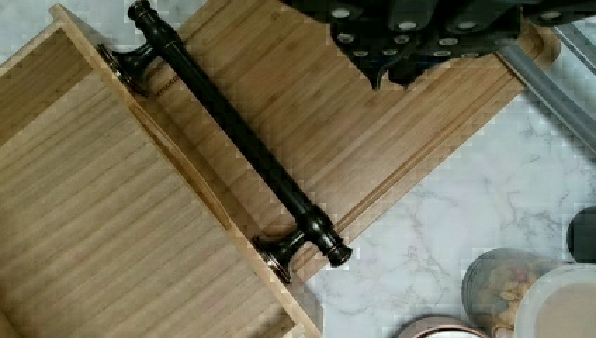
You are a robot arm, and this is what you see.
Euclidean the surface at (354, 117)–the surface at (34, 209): 356 mm
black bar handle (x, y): (238, 140)
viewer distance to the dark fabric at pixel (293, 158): Not in this picture
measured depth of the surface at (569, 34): 433 mm
